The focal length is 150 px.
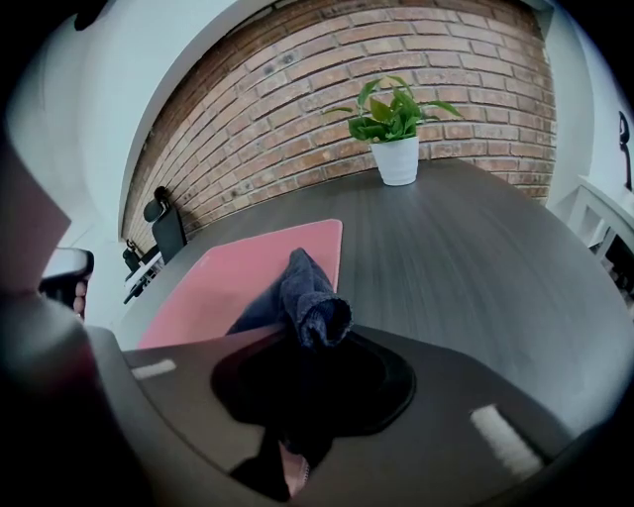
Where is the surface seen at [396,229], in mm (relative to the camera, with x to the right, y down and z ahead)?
(108, -25, 188)

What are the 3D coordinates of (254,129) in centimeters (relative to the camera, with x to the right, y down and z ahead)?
(-22.9, -43.0, 43.2)

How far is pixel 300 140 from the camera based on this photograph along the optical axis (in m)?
0.44

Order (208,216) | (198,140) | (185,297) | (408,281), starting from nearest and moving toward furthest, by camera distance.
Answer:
(408,281)
(185,297)
(198,140)
(208,216)

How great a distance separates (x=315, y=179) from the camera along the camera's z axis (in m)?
0.52

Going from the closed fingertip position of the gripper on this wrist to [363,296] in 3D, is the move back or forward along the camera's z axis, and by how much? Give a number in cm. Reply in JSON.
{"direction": "forward", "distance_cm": 2.6}

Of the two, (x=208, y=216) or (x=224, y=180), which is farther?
(x=208, y=216)

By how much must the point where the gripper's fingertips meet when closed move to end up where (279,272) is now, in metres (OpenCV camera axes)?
(-0.044, -0.019, 0.093)

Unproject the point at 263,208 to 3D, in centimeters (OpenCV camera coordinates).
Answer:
(-20.2, -14.7, 52.7)

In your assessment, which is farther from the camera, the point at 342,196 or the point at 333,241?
the point at 342,196

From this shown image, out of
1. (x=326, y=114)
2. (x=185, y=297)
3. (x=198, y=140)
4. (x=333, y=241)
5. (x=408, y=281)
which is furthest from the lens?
(x=198, y=140)

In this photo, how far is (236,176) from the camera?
57.0 cm

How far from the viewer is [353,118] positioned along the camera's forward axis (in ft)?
1.19

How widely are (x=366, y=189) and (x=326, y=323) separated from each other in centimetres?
32.6

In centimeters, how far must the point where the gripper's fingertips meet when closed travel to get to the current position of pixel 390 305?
7.1

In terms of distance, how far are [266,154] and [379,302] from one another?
1.945ft

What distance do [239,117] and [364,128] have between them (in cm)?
49.1

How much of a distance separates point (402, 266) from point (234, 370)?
0.16 metres

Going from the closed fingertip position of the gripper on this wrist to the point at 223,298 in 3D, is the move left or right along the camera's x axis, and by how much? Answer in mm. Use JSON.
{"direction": "left", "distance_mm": 135}

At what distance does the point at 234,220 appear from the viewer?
56.9 centimetres

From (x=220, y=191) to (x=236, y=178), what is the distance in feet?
0.45

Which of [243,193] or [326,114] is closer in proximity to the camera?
[326,114]

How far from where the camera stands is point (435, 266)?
0.12 m

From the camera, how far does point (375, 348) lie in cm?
6.3

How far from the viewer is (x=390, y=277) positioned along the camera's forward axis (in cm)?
13.7

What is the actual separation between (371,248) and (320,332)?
0.13 metres

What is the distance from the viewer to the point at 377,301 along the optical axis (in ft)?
0.40
